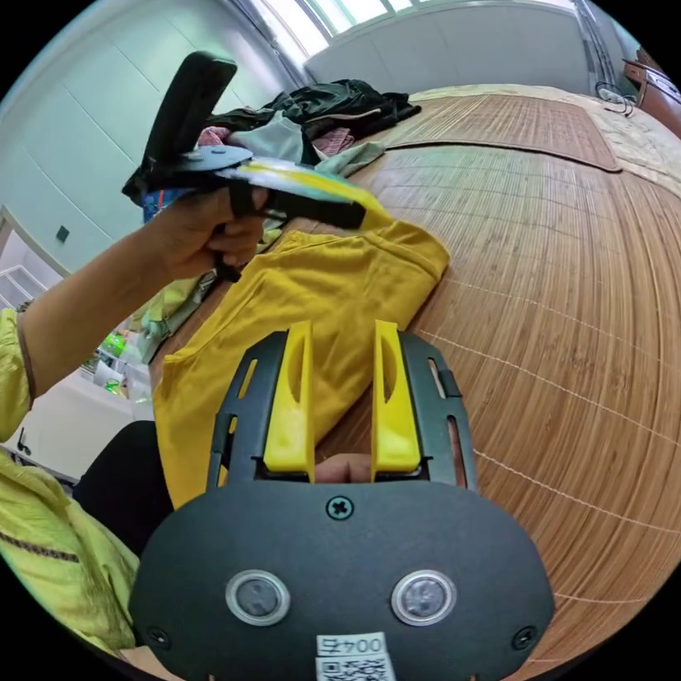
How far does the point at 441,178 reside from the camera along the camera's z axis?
1.090 ft

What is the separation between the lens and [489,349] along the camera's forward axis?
0.183 m

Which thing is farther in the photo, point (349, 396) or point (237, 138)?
point (237, 138)

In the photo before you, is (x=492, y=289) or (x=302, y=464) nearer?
(x=302, y=464)

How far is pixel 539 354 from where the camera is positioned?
6.20 inches

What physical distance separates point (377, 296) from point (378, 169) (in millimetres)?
412

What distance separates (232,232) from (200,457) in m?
0.282

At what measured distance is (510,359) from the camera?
6.66 inches

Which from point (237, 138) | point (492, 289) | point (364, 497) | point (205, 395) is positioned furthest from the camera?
point (237, 138)

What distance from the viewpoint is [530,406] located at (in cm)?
14.5

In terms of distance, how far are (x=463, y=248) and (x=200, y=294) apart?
585 mm

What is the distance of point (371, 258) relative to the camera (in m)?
0.268

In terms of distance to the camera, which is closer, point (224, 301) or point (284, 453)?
point (284, 453)

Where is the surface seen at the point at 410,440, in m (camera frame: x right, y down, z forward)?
(0.022, 0.031, 0.066)

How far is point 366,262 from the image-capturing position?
270 millimetres

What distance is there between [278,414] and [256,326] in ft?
0.889

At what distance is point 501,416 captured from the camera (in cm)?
15.4

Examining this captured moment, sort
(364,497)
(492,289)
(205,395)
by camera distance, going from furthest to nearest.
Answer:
(205,395) > (492,289) > (364,497)

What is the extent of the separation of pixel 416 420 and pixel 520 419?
14.5cm

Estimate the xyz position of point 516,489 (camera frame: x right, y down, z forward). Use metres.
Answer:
(0.132, 0.115, 0.122)

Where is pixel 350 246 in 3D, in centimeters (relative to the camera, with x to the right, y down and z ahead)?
(1.4, -12.9, 30.0)

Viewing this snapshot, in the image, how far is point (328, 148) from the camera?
1.986 feet

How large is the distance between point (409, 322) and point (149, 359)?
0.689 m
